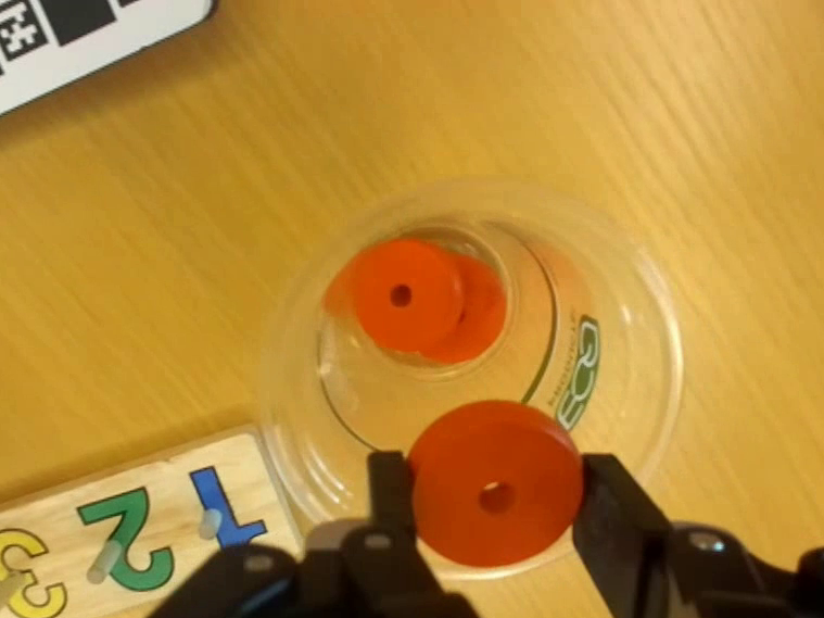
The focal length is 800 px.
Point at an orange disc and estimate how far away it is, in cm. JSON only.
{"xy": [494, 454], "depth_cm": 15.9}
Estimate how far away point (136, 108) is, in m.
0.265
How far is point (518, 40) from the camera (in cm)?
25.7
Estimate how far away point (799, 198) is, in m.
0.271
